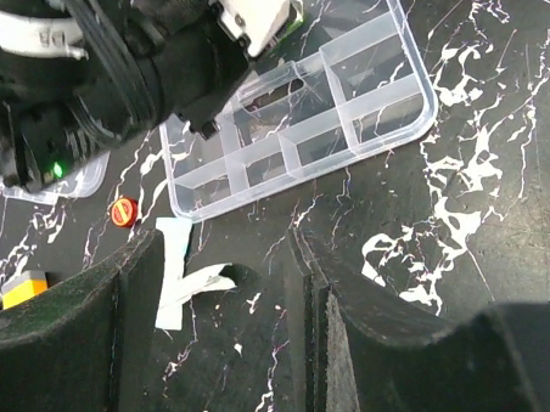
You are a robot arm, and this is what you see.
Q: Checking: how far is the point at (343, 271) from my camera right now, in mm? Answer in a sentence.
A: It's 106 mm away.
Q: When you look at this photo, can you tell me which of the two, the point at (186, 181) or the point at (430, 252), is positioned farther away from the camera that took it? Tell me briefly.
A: Looks like the point at (186, 181).
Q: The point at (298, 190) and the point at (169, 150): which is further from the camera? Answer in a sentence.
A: The point at (169, 150) is further.
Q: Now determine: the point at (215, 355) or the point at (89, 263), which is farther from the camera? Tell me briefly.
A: The point at (89, 263), I'd say.
